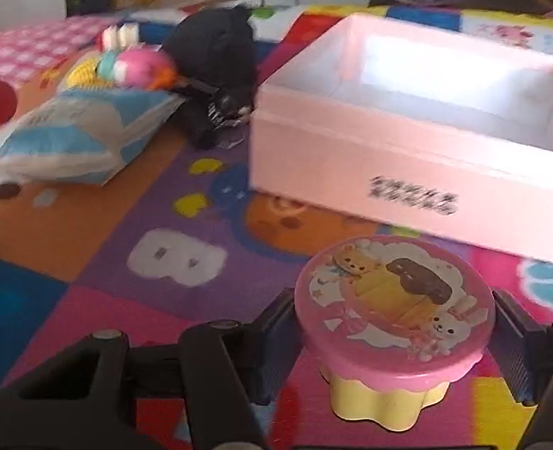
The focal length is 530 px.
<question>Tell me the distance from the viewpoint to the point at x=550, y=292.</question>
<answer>0.25 meters.</answer>
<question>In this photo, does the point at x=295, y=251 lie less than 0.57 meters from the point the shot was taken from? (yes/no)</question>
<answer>Yes.</answer>
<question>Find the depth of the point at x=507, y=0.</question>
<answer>2.94 meters.</answer>
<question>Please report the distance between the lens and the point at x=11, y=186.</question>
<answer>0.32 meters.</answer>
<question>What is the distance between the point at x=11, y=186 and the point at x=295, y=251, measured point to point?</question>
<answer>0.19 meters.</answer>
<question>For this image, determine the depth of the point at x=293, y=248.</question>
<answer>0.28 meters.</answer>
